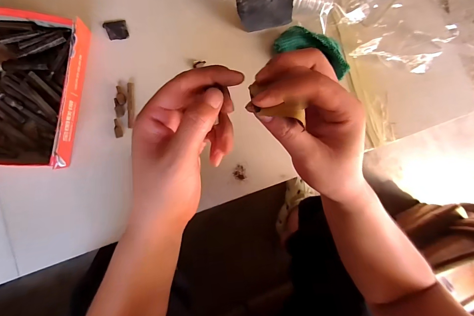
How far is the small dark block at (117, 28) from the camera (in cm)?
43.9
